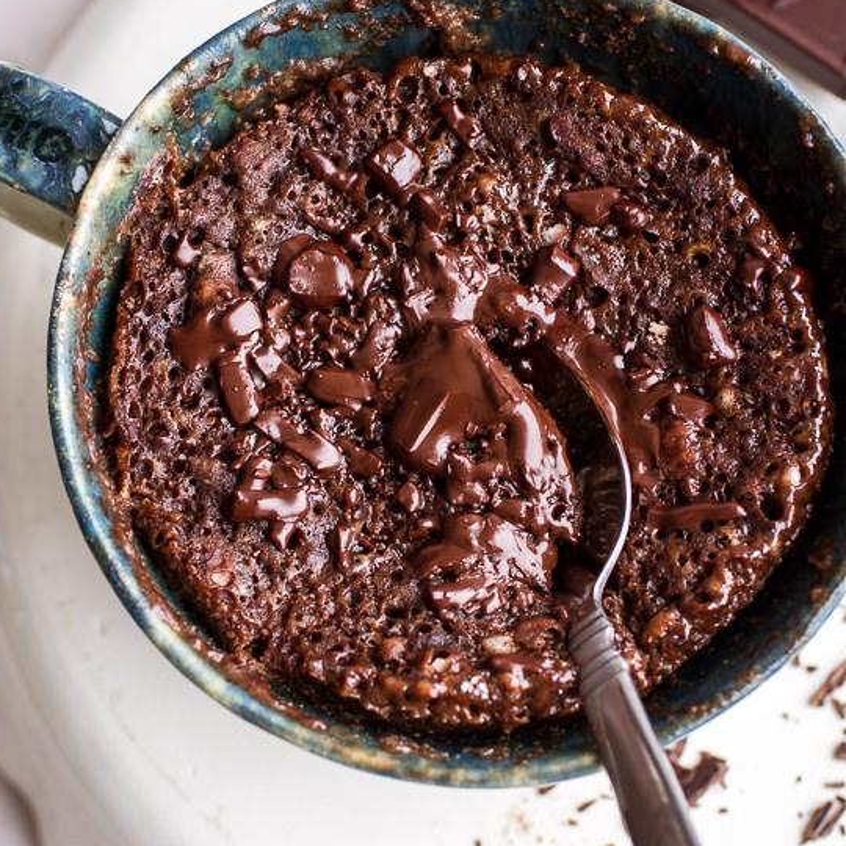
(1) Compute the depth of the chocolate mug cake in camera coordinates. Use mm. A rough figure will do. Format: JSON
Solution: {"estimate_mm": 217}
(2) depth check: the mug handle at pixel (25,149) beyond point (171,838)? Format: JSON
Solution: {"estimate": false}
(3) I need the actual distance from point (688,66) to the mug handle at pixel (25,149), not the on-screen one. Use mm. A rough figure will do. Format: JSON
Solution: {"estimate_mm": 79}
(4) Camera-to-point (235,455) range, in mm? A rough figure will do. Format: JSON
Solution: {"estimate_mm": 221}
